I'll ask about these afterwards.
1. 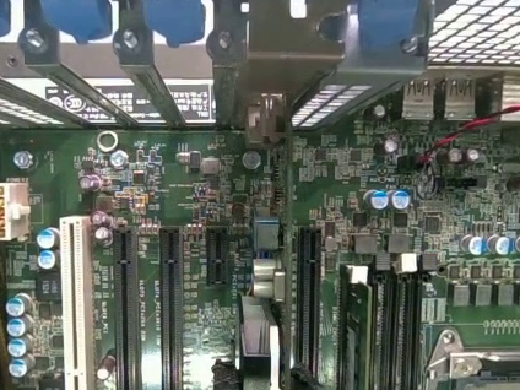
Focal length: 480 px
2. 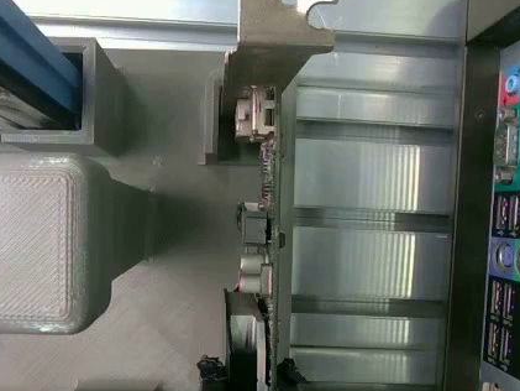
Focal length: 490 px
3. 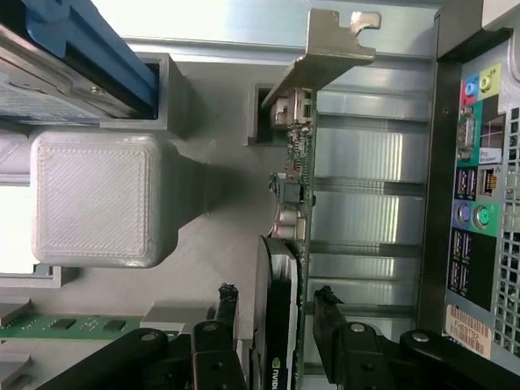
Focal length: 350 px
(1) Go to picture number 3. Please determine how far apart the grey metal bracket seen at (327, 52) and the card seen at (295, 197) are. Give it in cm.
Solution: 6.3
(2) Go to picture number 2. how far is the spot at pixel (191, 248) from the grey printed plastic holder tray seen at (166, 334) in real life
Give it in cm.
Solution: 4.1
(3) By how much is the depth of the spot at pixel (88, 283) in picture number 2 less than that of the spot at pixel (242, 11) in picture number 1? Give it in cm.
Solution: 3.3
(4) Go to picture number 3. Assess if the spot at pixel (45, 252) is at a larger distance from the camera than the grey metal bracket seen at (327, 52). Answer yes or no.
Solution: no
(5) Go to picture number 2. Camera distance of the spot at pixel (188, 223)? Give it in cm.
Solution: 21.3
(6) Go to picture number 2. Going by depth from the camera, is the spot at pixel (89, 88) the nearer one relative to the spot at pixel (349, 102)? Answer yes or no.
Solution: yes
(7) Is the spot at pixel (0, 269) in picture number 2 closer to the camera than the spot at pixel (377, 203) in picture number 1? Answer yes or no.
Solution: yes
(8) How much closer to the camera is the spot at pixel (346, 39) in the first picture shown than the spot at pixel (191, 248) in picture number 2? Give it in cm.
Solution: 10.6
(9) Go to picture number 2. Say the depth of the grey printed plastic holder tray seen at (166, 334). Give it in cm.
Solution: 21.1
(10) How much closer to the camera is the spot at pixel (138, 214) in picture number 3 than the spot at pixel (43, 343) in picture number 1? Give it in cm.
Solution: 13.8
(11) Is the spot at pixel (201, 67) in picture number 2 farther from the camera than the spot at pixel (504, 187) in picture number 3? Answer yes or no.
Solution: yes
